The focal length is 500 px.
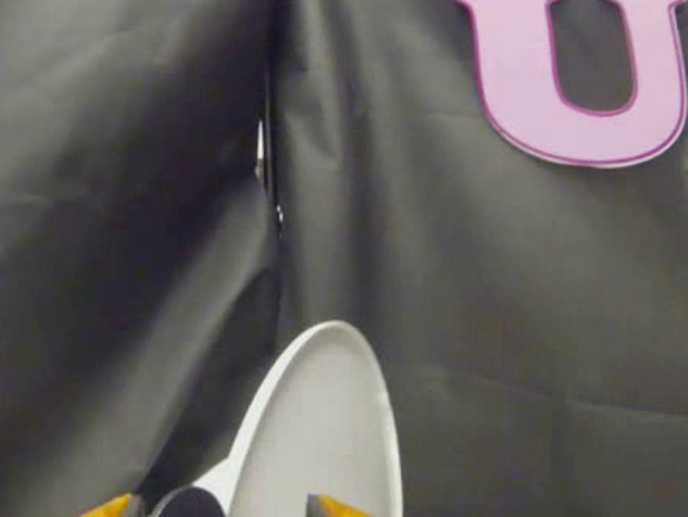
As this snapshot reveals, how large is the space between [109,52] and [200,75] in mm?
128

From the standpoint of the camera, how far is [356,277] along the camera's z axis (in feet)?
2.182

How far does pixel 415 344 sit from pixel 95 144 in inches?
19.07

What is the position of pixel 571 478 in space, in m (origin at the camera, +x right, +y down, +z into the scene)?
(0.329, 0.329, 0.570)

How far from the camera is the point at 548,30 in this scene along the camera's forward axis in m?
0.565

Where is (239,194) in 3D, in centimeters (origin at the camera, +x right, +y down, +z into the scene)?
(-13.8, -10.0, 66.2)

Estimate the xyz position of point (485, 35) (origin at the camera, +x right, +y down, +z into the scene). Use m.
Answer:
(0.208, -0.343, 0.601)

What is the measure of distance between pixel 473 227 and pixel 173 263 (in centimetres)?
37.6

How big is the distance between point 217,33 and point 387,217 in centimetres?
36.4

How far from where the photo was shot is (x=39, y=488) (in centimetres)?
40.0

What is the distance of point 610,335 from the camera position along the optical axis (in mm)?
562

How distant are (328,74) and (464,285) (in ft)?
1.212

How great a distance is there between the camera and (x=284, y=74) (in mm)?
673

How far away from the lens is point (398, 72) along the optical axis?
0.658 meters

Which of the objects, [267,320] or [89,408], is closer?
[89,408]

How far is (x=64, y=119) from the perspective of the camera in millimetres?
459

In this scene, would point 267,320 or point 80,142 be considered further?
point 267,320

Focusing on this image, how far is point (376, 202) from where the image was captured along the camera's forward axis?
66.8 cm

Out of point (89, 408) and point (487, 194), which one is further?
point (487, 194)

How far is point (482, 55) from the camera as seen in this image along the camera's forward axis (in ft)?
1.994

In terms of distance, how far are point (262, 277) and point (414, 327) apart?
214mm
